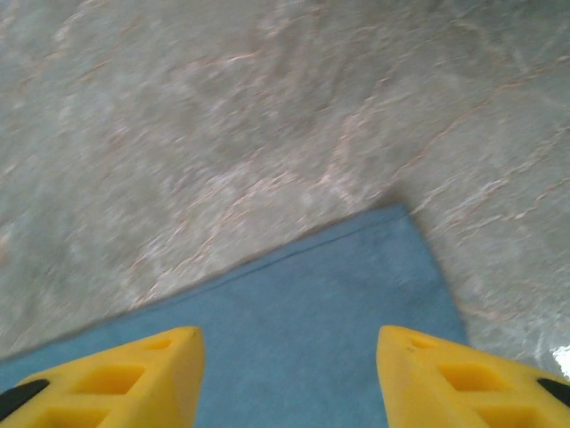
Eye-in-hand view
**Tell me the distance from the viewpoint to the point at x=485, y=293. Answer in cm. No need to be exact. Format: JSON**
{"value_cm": 16}

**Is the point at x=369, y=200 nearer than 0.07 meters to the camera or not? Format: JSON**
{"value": false}

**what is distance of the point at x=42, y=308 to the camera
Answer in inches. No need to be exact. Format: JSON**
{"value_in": 9}

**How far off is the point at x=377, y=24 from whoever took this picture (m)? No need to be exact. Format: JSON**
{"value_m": 0.16}

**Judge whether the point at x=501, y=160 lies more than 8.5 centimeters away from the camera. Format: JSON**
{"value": true}

